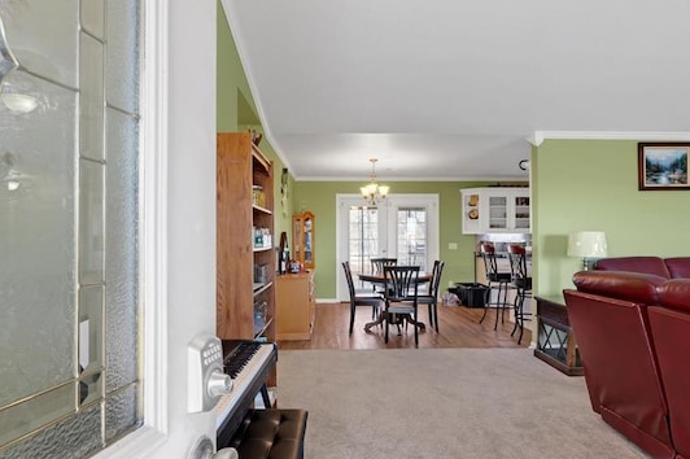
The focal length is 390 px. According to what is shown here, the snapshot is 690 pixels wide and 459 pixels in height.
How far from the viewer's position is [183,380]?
1.78 feet

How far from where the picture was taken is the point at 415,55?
9.48 feet

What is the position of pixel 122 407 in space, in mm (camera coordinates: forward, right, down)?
(473, -275, 221)

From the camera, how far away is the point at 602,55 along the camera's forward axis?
2.93m

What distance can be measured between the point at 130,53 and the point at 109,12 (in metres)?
0.05

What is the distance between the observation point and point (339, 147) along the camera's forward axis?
17.0ft

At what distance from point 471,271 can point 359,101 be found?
5199 mm

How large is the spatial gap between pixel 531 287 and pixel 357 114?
9.97 ft

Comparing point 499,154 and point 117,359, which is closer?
point 117,359

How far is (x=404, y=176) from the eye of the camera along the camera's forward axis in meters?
7.66

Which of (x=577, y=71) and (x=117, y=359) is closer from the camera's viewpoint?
(x=117, y=359)

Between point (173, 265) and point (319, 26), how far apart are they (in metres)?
2.41

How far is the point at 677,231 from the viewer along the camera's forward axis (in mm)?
4488

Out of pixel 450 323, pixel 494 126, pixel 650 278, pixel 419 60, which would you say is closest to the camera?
pixel 650 278

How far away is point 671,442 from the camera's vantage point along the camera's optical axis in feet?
6.14

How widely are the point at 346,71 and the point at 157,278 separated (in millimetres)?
2941

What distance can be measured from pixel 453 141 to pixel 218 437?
4.71 meters

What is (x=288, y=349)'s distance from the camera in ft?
13.8

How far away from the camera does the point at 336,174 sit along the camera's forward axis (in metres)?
7.32

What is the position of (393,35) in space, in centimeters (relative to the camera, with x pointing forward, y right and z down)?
(264, 33, -131)

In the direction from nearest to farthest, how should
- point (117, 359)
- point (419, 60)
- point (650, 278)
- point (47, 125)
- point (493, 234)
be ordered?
point (47, 125) < point (117, 359) < point (650, 278) < point (419, 60) < point (493, 234)

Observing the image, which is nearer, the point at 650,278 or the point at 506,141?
the point at 650,278

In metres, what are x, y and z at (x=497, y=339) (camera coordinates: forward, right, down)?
(4.67, 1.86, 1.34)
